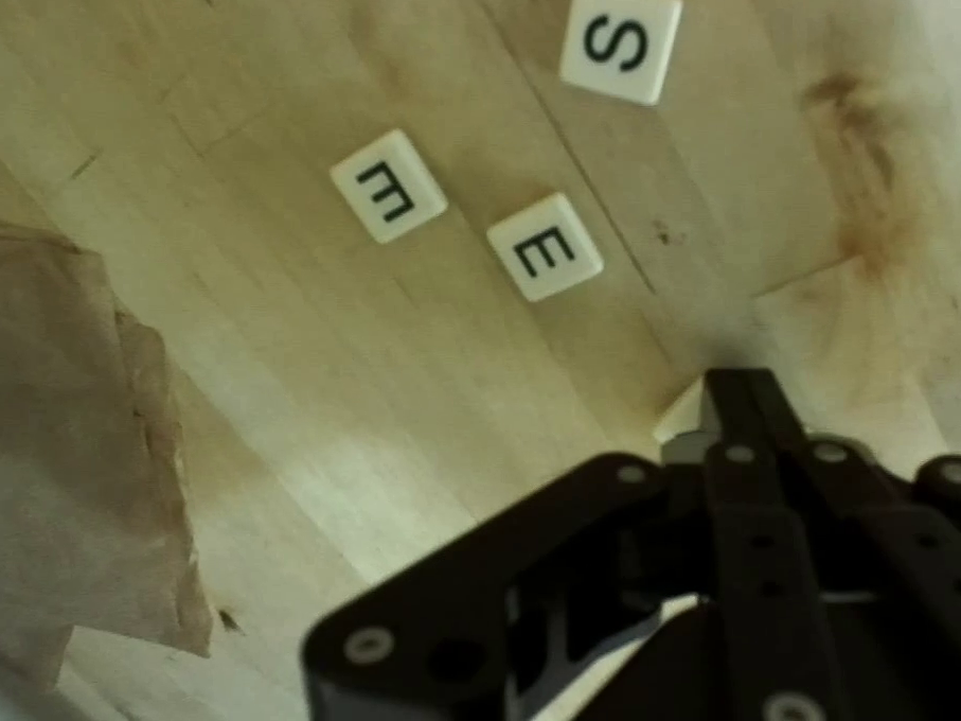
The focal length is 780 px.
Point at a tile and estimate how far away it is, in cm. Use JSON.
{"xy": [624, 17], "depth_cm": 13.6}
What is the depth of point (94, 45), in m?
0.161
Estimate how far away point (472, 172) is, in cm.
16.0
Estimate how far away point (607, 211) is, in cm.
15.9
